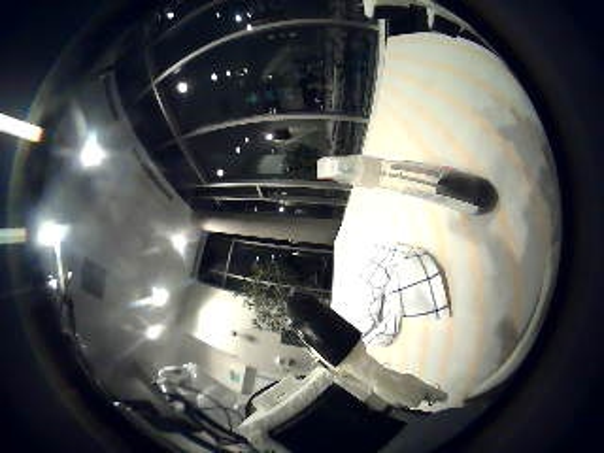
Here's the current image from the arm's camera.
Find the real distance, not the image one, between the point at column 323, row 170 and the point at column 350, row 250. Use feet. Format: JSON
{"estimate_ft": 2.8}
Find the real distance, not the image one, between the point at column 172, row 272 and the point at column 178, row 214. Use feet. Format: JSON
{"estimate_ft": 5.3}
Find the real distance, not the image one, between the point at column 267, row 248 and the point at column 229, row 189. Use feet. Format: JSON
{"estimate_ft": 6.9}
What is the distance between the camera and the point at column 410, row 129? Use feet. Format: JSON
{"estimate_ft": 0.9}
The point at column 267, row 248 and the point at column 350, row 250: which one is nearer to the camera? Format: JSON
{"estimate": "point at column 350, row 250"}
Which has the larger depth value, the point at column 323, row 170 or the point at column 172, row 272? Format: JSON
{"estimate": "point at column 172, row 272"}
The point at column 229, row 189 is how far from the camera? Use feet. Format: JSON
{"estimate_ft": 11.1}
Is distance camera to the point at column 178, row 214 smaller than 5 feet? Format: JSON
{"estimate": false}
